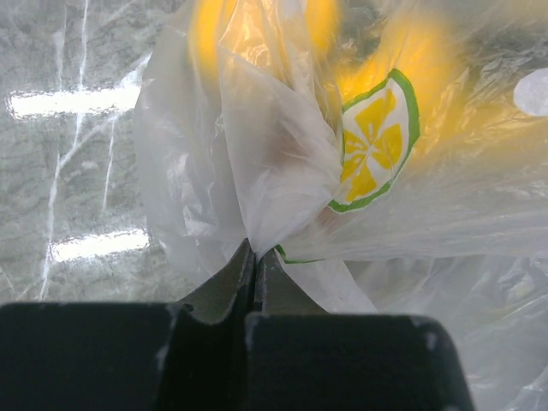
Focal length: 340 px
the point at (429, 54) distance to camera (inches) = 9
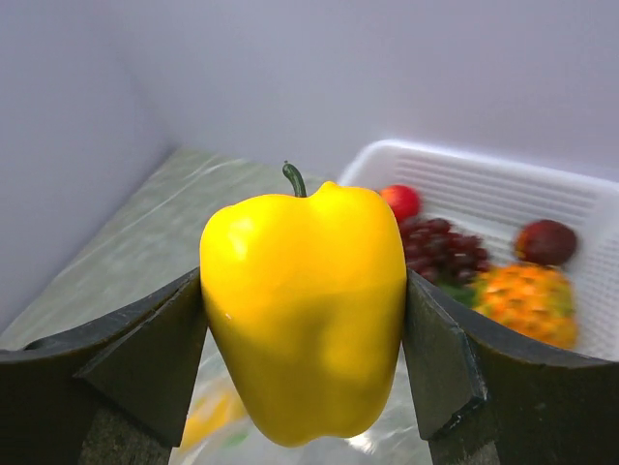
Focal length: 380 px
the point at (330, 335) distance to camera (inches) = 5
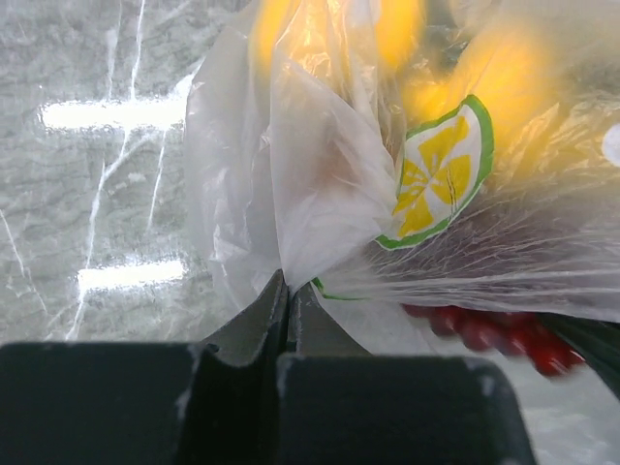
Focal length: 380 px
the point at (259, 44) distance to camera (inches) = 8
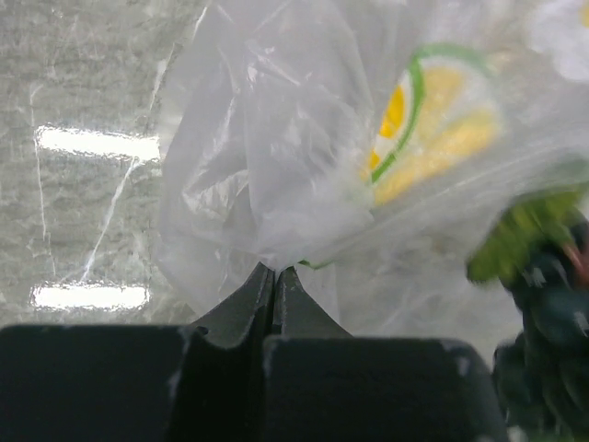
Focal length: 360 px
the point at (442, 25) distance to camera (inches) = 10
